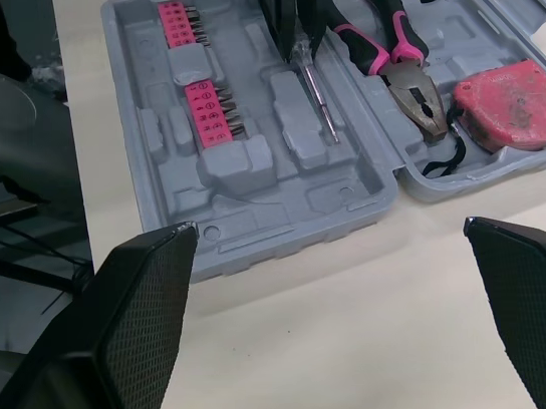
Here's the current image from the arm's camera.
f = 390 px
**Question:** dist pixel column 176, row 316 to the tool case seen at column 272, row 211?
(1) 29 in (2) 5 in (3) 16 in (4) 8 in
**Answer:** (2)

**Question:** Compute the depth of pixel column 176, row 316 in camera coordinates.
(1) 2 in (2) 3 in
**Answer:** (2)

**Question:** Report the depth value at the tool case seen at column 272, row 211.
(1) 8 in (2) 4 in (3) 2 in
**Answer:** (1)

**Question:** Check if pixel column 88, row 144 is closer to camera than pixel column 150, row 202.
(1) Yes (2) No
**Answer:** (2)

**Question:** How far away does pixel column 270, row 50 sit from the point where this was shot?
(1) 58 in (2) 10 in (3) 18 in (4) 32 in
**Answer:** (2)

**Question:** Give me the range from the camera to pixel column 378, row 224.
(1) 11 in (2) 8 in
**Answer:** (2)

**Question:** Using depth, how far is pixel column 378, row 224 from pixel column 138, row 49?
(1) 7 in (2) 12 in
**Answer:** (1)

